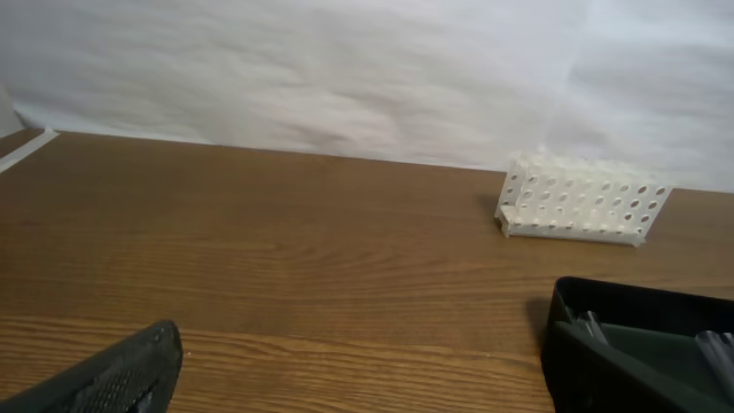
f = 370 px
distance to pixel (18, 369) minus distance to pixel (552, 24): -26.1 centimeters.
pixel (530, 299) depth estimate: 37.2 centimeters.
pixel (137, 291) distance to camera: 33.5 centimeters.
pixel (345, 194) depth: 52.6 centimeters.
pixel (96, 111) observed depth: 61.6 centimeters.
